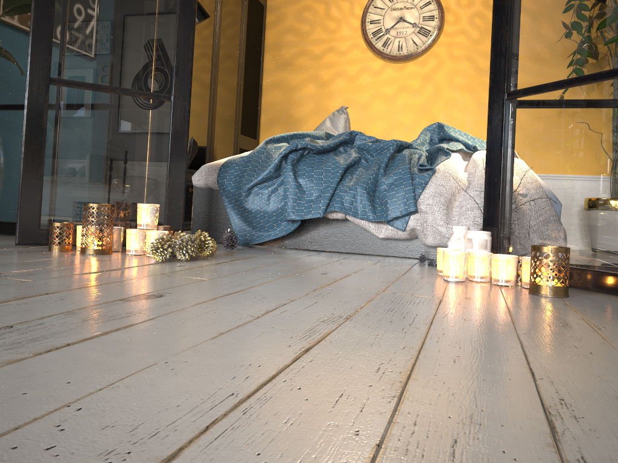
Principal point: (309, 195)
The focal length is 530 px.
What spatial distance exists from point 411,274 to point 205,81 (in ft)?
8.94

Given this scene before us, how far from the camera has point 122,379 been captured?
2.05 feet

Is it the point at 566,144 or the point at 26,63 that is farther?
the point at 26,63

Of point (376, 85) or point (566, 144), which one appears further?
point (376, 85)

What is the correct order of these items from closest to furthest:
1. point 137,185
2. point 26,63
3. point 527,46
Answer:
point 527,46, point 137,185, point 26,63

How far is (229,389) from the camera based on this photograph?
2.01ft

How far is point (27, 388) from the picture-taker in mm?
580

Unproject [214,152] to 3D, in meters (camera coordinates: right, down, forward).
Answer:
(-0.75, -0.34, 4.26)

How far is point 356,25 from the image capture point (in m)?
4.89

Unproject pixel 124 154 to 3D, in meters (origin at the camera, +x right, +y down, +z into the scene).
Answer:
(-0.77, -0.17, 2.23)

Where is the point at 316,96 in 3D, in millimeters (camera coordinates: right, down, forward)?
(70, -919, 4986)

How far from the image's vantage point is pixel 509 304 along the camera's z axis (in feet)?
4.36

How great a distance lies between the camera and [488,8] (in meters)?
4.56

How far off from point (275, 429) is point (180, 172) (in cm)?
193

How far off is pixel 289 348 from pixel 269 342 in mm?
44

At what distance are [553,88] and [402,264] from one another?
2.91 ft

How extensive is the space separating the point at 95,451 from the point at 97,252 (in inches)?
63.1

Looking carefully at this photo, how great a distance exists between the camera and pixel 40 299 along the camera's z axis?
42.2 inches

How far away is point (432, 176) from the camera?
2442 mm

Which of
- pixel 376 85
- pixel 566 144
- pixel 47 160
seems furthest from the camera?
pixel 376 85

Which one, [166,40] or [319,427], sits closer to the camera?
[319,427]

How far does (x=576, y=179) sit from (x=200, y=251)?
4.28ft

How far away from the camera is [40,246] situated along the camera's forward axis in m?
2.13
